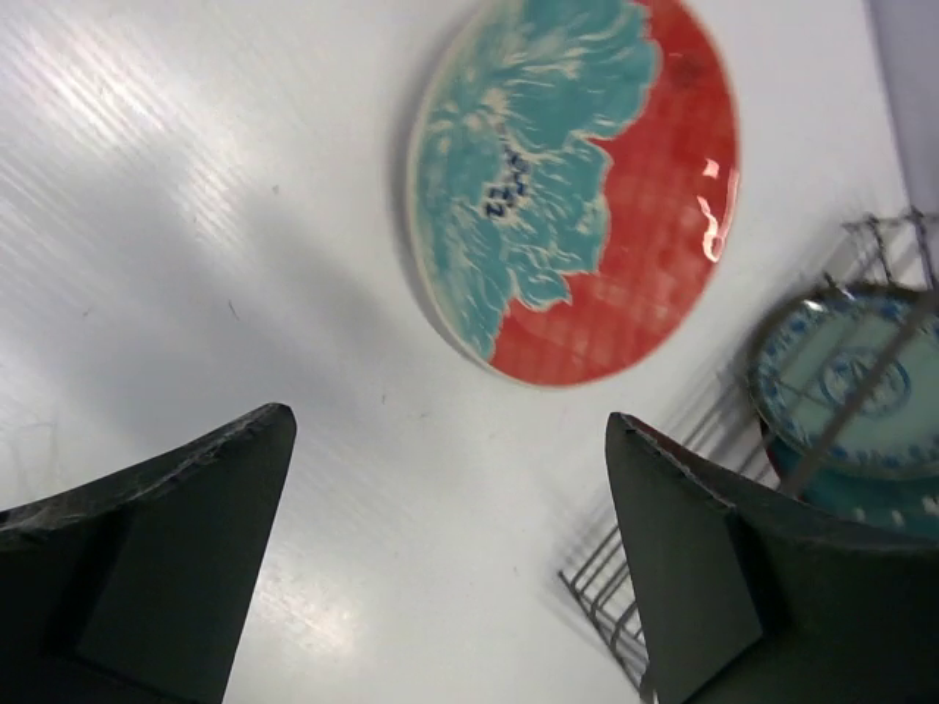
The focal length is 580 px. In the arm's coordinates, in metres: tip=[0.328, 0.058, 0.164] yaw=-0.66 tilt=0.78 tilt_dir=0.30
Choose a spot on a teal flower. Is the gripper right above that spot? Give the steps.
Teal flower: pixel (574, 185)
Going straight down, the gripper lands at: (302, 318)
Offset right in the picture ≈ 0.148 m
Offset up in the picture ≈ 0.063 m
Picture right, in the arm's axes = (cos(yaw), sin(yaw)) = (cos(-0.66), sin(-0.66)) = (0.790, -0.613)
Picture up, in the arm's axes = (-sin(yaw), cos(yaw)) = (0.613, 0.790)
Move = offset right × picture right + offset up × picture up = 0.148 × (0.790, -0.613) + 0.063 × (0.613, 0.790) = (0.156, -0.041) m
New position = tip + move = (0.328, 0.058) + (0.156, -0.041) = (0.484, 0.017) m
Length of the move = √(0.156² + (-0.041)²) = 0.161 m
Lined up (within 0.02 m)? 0.161 ≥ 0.02, so no
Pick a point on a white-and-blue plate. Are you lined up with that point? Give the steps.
White-and-blue plate: pixel (842, 383)
Going straight down, the gripper lands at: (302, 318)
Offset right in the picture ≈ 0.355 m
Offset up in the picture ≈ -0.068 m
Picture right, in the arm's axes = (cos(yaw), sin(yaw)) = (cos(-0.66), sin(-0.66)) = (0.790, -0.613)
Picture up, in the arm's axes = (-sin(yaw), cos(yaw)) = (0.613, 0.790)
Move = offset right × picture right + offset up × picture up = 0.355 × (0.790, -0.613) + (-0.068) × (0.613, 0.790) = (0.239, -0.271) m
New position = tip + move = (0.328, 0.058) + (0.239, -0.271) = (0.567, -0.213) m
Length of the move = √(0.239² + (-0.271)²) = 0.361 m
Lined up (within 0.02 m)? 0.361 ≥ 0.02, so no
